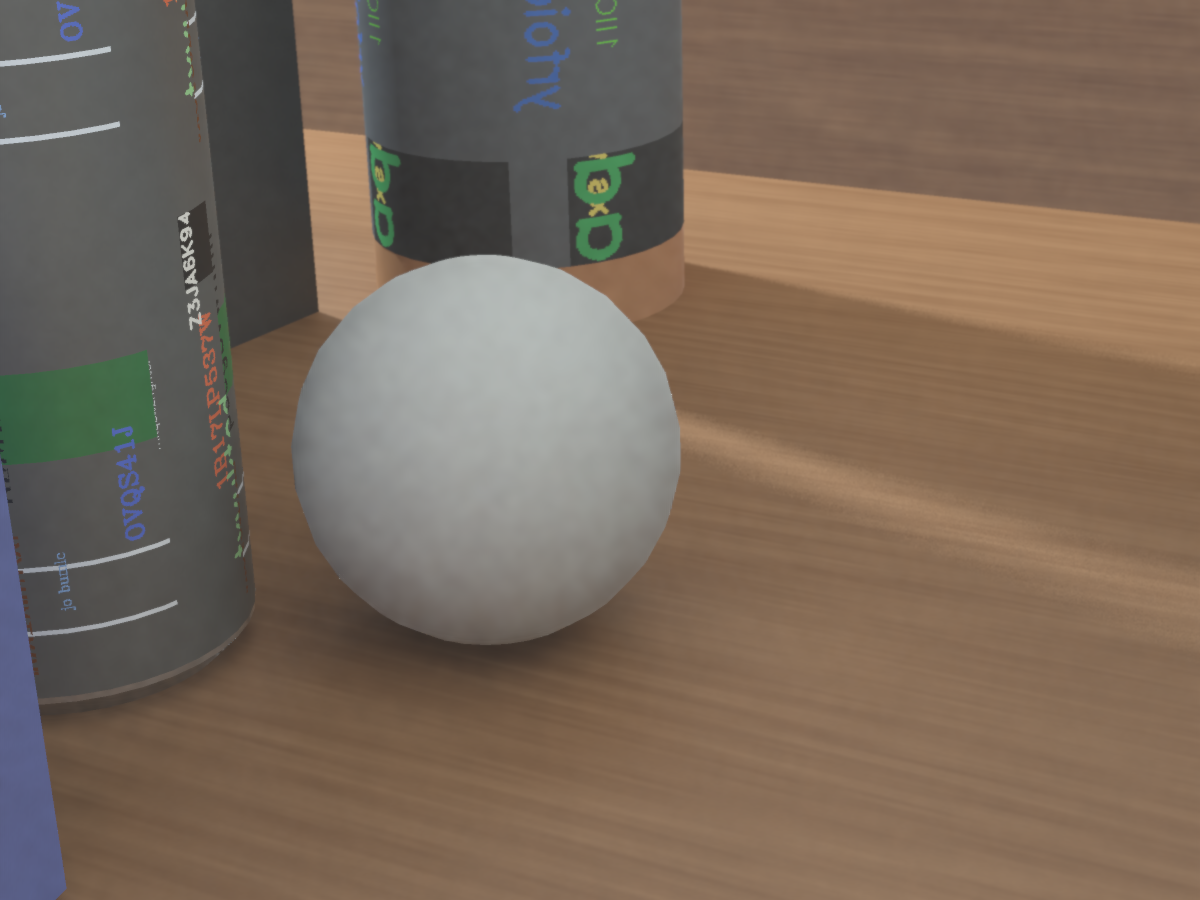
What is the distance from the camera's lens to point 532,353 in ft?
0.90

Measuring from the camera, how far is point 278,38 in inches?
16.62

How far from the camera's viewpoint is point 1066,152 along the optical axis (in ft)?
2.18

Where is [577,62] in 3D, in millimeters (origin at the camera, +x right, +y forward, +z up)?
(-5, 409, 78)

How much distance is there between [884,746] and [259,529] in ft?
0.40

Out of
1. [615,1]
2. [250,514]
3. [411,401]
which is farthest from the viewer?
[615,1]

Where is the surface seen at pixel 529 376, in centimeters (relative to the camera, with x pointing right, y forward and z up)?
(-0.9, 27.3, 1.0)

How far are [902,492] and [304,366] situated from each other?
133 mm

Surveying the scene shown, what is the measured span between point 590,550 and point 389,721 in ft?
0.12

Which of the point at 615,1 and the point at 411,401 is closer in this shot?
the point at 411,401

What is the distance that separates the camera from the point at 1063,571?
0.32 meters

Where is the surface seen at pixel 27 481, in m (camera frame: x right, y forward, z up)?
(-0.076, 0.269, -0.004)

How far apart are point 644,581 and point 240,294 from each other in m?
0.14

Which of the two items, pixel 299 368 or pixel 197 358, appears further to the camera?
pixel 299 368

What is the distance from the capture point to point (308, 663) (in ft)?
0.98

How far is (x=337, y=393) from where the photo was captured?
0.28 metres

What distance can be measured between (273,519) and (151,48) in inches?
4.21

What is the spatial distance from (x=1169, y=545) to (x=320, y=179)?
29.6cm

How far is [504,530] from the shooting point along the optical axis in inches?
10.72

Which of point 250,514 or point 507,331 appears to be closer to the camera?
point 507,331

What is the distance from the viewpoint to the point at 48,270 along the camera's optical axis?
0.26 metres

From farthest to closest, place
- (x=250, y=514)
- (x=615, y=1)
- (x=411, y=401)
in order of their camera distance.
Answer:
(x=615, y=1)
(x=250, y=514)
(x=411, y=401)

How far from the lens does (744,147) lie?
2.360 feet
